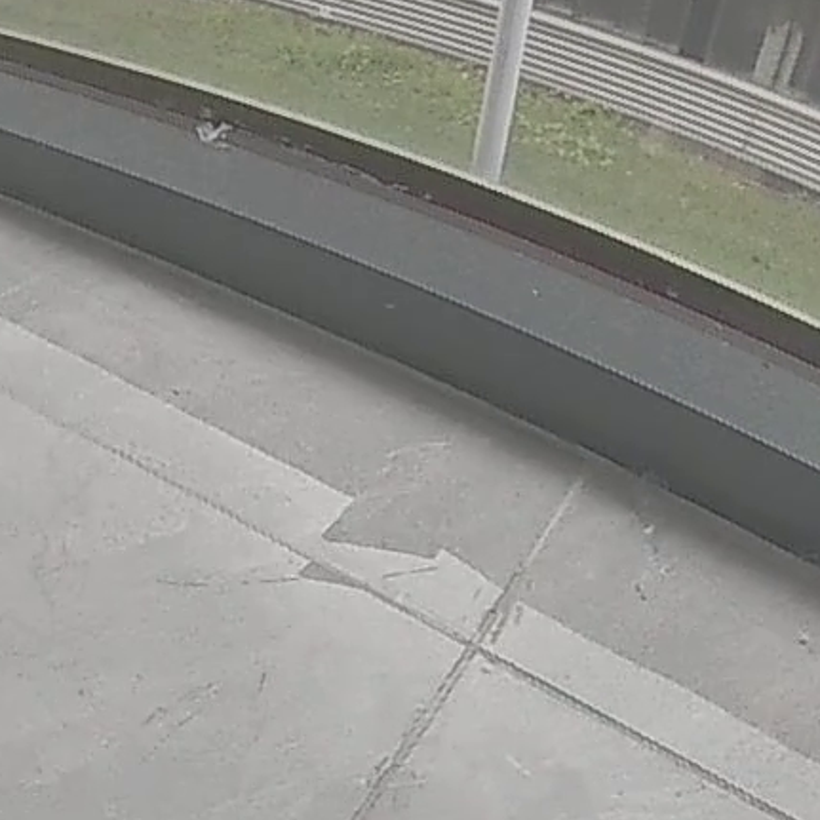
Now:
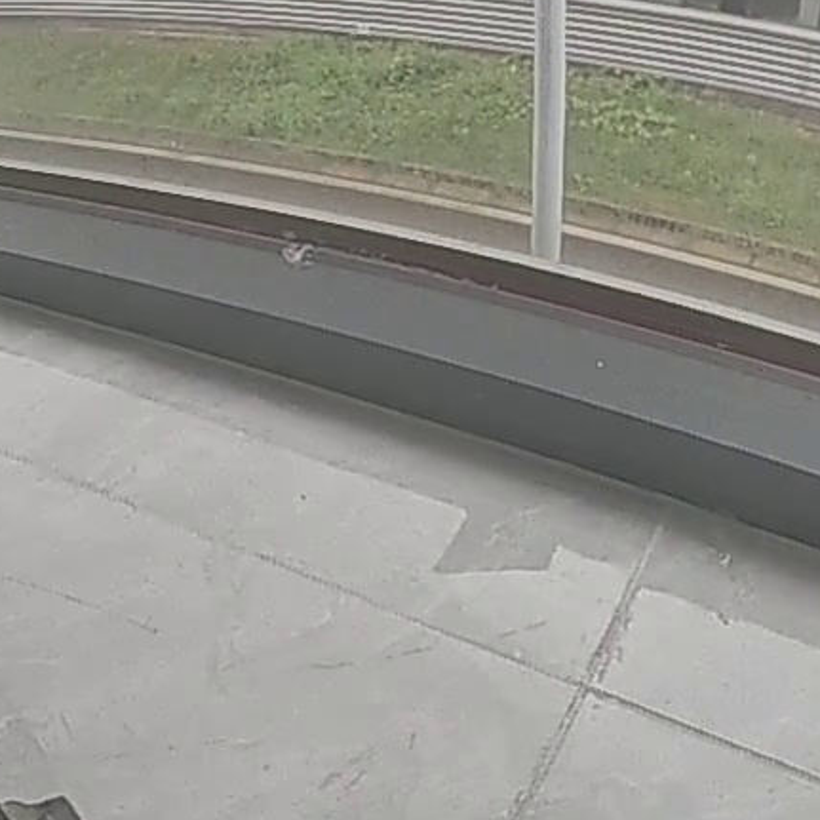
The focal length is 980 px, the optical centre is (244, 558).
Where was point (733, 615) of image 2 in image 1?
[651, 591]
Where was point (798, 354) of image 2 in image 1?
[754, 319]
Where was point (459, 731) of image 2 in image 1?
[319, 678]
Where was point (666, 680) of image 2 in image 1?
[568, 652]
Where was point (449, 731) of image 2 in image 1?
[307, 676]
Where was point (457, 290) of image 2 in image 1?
[385, 196]
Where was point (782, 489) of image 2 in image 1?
[723, 459]
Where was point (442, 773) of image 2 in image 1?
[292, 724]
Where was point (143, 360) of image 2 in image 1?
[23, 230]
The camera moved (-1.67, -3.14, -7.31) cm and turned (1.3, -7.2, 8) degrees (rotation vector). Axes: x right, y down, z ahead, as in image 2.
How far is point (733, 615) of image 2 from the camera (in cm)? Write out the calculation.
Match in image 1: (651, 591)
Lens distortion: too large to triangulate
Depth by eye ≈ 43.2 cm
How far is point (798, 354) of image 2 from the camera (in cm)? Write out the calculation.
Match in image 1: (754, 319)
Lens distortion: too large to triangulate
Depth by eye ≈ 46.1 cm
